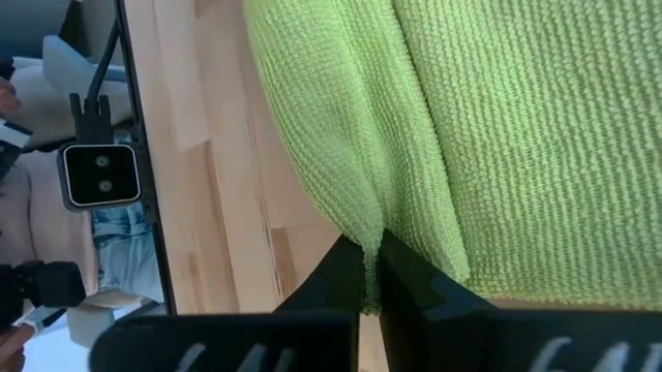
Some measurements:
Question: Can you estimate how far the surface at (442,215) is from the green towel at (434,124)? In mm, please. Number only.
Answer: 28

Question: What depth does the camera see the green towel at (434,124) at? In mm, please. Number only.
Answer: 105

Question: Give the depth of the surface at (442,215) relative to the camera. In mm, please. Number only.
Answer: 102

Question: From where this photo was taken, how far away is the surface at (216,257)? In mm, please. Number only.
Answer: 208

